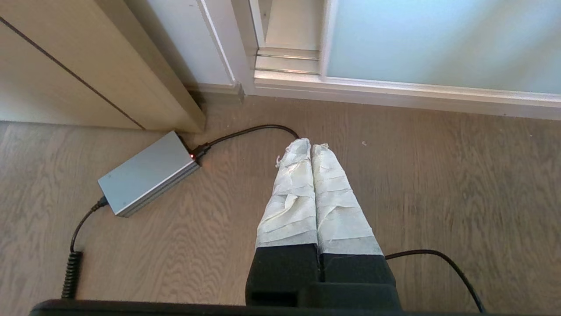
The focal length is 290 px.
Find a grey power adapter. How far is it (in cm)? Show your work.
Pixel: (149, 174)
Edges: (108, 201), (186, 149)
Size in pixels = sqrt((186 - 108)^2 + (201 - 149)^2) = 94 px
Actual size ≈ 21.0 cm
Distance = focal length * actual size / size in pixels = 290 * 21.0 / 94 = 64.8 cm
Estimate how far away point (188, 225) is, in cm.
67.7
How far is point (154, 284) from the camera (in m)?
0.642
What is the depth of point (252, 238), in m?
0.660
